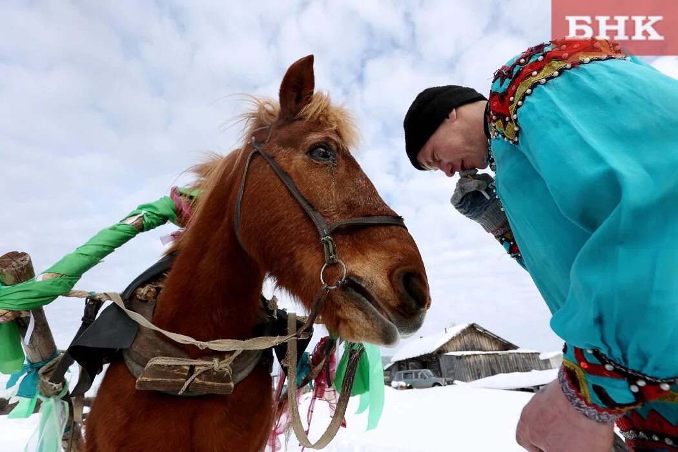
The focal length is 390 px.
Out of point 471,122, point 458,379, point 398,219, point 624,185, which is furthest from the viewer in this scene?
point 458,379

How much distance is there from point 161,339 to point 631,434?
6.68ft

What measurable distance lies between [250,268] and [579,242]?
1668 mm

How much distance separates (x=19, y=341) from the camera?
245cm

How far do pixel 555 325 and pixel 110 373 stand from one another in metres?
2.26

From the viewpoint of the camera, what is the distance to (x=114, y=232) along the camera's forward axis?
2.61 metres

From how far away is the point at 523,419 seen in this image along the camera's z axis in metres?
0.91

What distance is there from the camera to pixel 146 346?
2.06 meters

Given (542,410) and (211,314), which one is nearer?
(542,410)

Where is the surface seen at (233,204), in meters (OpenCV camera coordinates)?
(-0.59, -0.12, 2.15)

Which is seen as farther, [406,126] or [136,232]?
[136,232]

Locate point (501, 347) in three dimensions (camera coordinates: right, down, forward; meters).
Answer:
(11.54, 8.65, 27.42)

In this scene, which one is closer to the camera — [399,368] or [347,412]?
[347,412]

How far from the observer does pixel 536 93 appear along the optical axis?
3.08ft

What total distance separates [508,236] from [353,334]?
80 centimetres

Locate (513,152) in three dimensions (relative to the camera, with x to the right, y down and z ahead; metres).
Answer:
(0.47, -0.20, 1.04)

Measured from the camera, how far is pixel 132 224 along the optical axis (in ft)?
8.94

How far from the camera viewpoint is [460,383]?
58.7 feet

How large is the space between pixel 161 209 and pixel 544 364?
28.5 meters

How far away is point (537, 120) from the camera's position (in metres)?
0.88

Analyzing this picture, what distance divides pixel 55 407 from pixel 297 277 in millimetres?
2096

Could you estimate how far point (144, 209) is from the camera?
2852 mm

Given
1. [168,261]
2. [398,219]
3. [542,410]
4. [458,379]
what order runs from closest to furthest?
[542,410] < [398,219] < [168,261] < [458,379]
